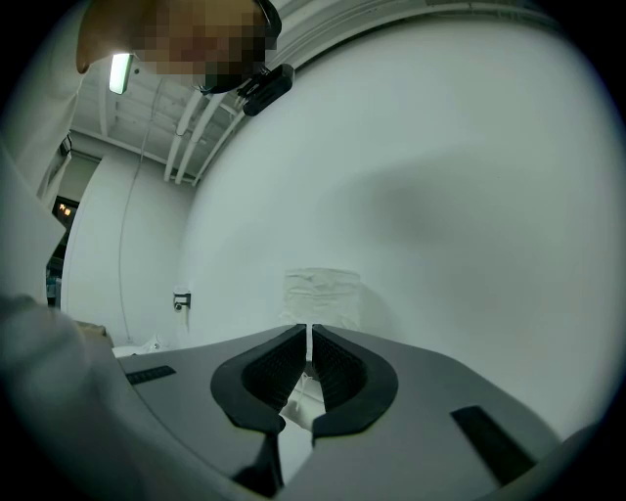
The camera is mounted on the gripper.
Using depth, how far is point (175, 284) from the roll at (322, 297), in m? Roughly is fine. 2.06
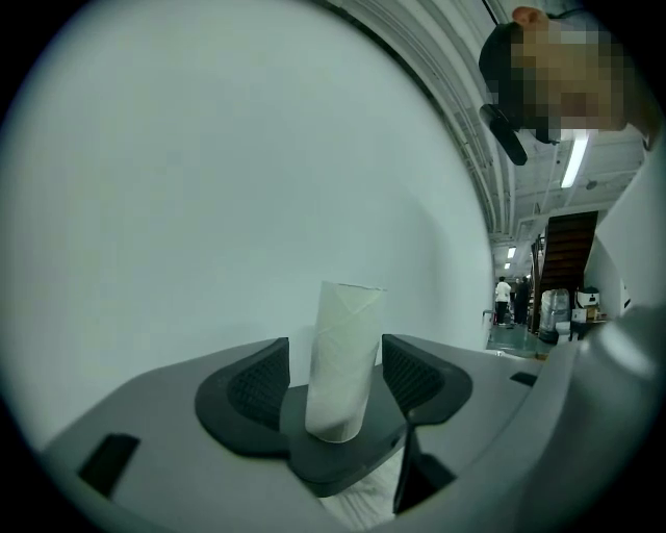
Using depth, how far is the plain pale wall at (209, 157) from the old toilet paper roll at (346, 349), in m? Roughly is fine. 0.16
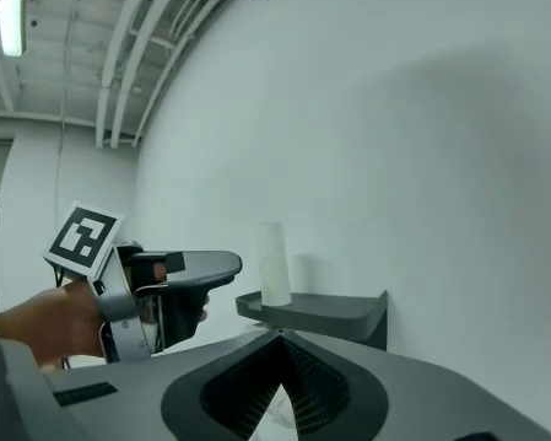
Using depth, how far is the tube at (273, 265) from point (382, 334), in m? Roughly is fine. 0.15
